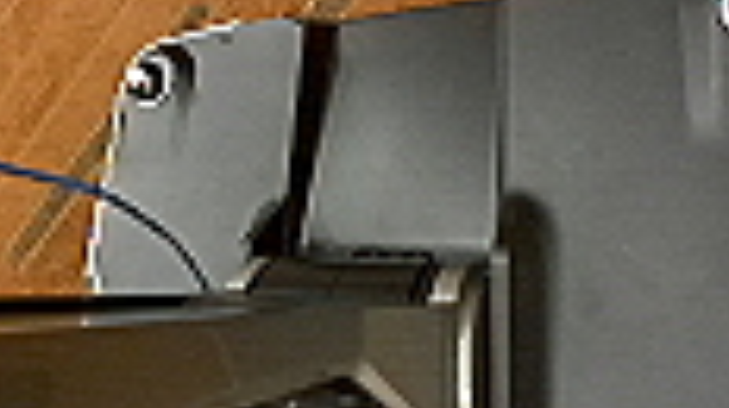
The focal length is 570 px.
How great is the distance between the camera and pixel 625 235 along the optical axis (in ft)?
1.231

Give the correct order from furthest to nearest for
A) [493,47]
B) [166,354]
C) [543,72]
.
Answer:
[493,47], [543,72], [166,354]

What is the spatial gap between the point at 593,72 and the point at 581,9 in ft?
0.170

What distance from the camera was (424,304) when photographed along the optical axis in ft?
1.077

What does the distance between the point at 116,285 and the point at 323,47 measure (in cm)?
30.3

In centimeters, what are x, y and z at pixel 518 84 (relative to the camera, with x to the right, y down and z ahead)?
(11.6, -9.0, 42.1)

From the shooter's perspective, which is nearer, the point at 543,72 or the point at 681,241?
the point at 681,241

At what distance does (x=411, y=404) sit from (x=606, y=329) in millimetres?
160

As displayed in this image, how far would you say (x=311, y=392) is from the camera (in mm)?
264

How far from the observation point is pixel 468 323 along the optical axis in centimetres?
33.5

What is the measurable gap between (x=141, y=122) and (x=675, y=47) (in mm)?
480

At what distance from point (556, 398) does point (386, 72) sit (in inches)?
11.99

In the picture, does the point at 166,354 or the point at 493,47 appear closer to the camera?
the point at 166,354

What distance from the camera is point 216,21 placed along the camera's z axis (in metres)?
0.880

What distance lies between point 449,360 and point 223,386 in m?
0.154

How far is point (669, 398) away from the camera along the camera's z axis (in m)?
0.355

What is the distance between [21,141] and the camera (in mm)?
1048

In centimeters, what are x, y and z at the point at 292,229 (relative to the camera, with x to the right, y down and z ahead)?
(-6.2, 2.2, 49.9)

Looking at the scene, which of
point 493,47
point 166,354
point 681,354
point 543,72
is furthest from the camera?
point 493,47

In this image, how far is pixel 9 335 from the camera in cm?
14.2

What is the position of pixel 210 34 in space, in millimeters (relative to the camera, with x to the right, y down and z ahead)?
(-153, -170, 570)

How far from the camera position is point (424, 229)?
0.459 meters

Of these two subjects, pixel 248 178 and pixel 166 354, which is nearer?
pixel 166 354
